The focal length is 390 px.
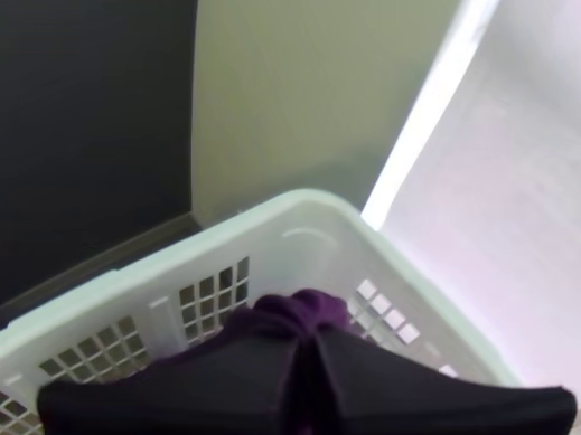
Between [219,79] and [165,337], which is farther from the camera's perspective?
[219,79]

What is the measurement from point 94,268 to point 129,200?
271 millimetres

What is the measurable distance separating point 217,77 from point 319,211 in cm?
53.3

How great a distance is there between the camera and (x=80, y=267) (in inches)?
43.16

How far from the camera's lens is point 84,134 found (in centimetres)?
79.4

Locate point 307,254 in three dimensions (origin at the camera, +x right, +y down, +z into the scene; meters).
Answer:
(0.018, 0.039, 0.411)

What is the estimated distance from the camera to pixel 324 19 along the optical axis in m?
0.501

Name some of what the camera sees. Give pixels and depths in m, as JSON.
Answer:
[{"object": "dark wall", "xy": [8, 88], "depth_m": 0.574}]

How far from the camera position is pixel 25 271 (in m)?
0.947

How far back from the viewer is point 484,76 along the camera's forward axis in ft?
1.277

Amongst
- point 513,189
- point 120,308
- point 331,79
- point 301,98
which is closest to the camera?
point 120,308

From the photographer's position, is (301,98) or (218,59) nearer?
(301,98)

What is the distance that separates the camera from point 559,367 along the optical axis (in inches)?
17.02

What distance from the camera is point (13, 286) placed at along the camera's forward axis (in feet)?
3.123

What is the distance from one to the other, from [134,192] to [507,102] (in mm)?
963

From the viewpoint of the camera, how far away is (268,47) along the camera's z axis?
24.43 inches

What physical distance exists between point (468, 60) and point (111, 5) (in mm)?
639

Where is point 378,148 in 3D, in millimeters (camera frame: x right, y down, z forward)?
(124, -98, 528)
